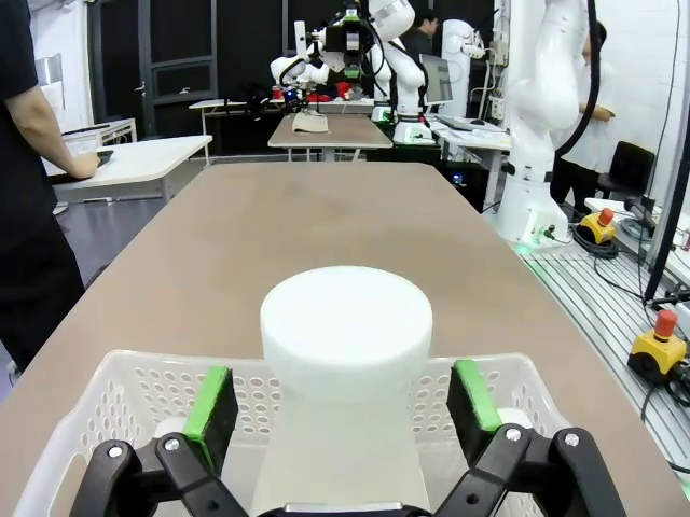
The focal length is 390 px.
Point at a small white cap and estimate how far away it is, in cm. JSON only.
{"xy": [346, 329], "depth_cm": 10.7}
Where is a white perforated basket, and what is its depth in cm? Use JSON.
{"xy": [137, 390], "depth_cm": 23.5}
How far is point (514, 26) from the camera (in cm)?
377.9
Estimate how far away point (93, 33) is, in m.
3.597
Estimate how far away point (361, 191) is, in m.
0.774
